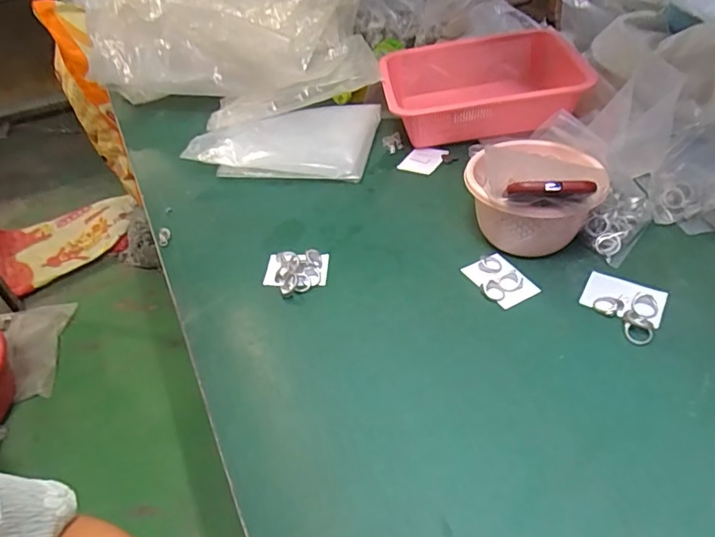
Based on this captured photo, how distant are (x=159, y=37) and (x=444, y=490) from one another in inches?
35.26

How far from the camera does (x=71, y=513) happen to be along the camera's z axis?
322 millimetres

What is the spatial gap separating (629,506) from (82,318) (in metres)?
1.628

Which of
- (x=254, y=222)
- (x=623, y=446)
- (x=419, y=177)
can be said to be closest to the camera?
(x=623, y=446)

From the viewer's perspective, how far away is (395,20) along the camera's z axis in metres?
1.027

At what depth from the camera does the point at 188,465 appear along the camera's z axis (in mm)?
1201

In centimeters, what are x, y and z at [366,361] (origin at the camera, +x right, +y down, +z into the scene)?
(0.8, 9.1, 49.9)

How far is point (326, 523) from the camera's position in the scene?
388 mm

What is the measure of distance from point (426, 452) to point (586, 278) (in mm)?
274

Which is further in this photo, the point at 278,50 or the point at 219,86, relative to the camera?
the point at 219,86

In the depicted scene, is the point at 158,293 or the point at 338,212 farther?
the point at 158,293

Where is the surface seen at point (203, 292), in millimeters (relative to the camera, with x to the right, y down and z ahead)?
(-176, 27, 589)

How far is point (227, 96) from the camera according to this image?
90.5cm

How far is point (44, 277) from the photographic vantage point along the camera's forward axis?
1803 mm

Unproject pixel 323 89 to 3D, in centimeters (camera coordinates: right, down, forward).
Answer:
(-5.4, -27.9, 80.1)

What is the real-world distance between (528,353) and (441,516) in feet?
0.602

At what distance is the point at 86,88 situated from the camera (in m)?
1.443

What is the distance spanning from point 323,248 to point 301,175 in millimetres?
152

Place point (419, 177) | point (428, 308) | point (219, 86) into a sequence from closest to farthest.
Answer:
point (428, 308), point (419, 177), point (219, 86)

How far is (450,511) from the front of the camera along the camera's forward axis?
0.385 metres

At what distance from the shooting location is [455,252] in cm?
60.6

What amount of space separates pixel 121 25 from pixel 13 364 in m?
1.113

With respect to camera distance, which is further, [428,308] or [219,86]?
[219,86]
